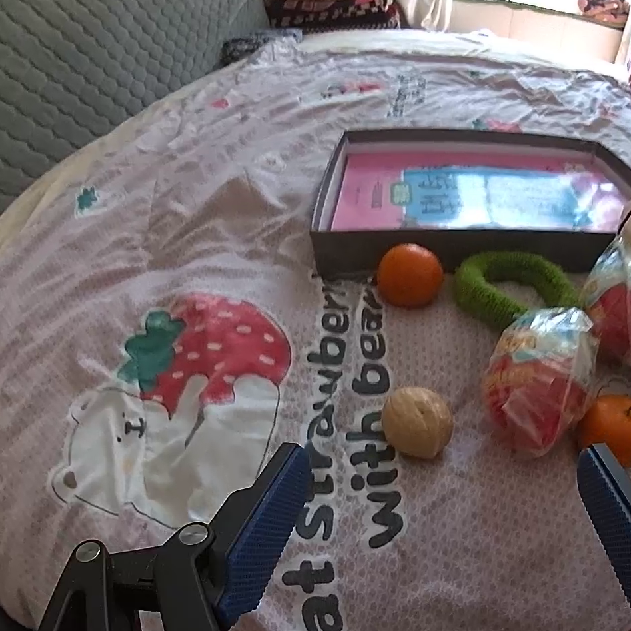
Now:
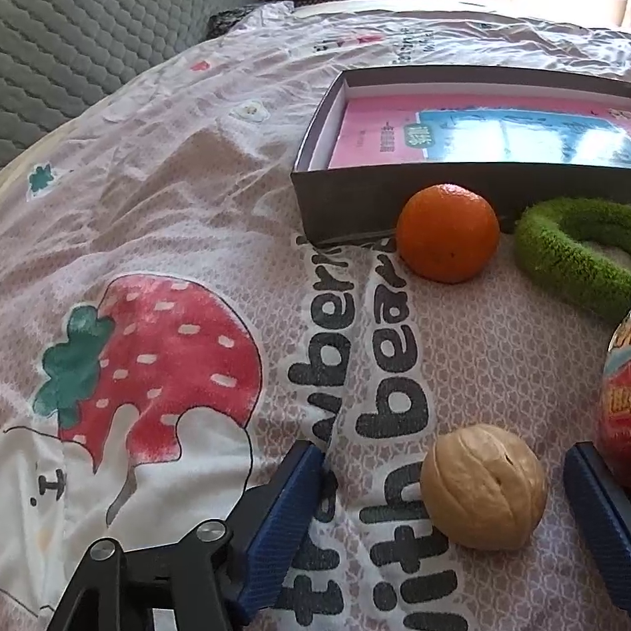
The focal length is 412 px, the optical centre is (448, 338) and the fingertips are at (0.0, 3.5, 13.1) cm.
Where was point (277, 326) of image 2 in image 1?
[301, 330]
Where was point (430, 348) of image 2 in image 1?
[393, 347]
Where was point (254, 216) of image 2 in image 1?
[279, 254]
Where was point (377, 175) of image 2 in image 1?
[365, 235]
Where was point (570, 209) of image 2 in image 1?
[494, 259]
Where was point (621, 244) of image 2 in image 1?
[532, 282]
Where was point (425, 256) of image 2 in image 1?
[394, 292]
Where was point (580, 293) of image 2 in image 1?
[488, 316]
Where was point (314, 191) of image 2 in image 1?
[322, 243]
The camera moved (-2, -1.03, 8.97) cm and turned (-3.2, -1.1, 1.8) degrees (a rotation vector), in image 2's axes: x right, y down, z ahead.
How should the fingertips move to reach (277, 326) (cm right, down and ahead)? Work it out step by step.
Match in image 1: (301, 330)
Lens distortion: small
Corrected for the turn = (301, 330) rotated by (3.2, 1.1, -1.8) degrees = (309, 312)
Disparity in x = 309 - 277 = 32 px
Pixels from centre = 309 - 448 = -139 px
Depth = (focal length * move right - pixels from centre * move ahead) / disparity = (412 * (-2) - (-139) * 8.97) / 32 = (-824 - (-1246.83)) / 32 = 422.83 / 32 = 13.2 cm
Right of the camera ~ -5.9 cm
Down from the camera ~ -0.4 cm
Offset = (right, down, depth) - fingertips = (-5.9, -0.4, 13.2) - (0.0, 3.5, 13.1) = (-5.9, -3.9, 0.1) cm
Between the fingers? no
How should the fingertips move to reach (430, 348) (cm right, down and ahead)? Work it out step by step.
Match in image 1: (393, 347)
Lens distortion: small
Corrected for the turn = (393, 347) rotated by (3.2, 1.1, -1.8) degrees = (401, 326)
Disparity in x = 401 - 430 = -29 px
Pixels from centre = 401 - 448 = -47 px
Depth = (focal length * move right - pixels from centre * move ahead) / disparity = (412 * (-2) - (-47) * 8.97) / (-29) = (-824 - (-421.59)) / (-29) = -402.41 / (-29) = 13.9 cm
Right of the camera = (x - centre x) * depth / focal length = (430 - 448) * 13.9 / 412 = -0.6 cm
Down from the camera = (y - centre y) * depth / focal length = (348 - 338) * 13.9 / 412 = 0.3 cm
Offset = (right, down, depth) - fingertips = (-0.6, 0.3, 13.9) - (0.0, 3.5, 13.1) = (-0.6, -3.2, 0.8) cm
Between the fingers? no
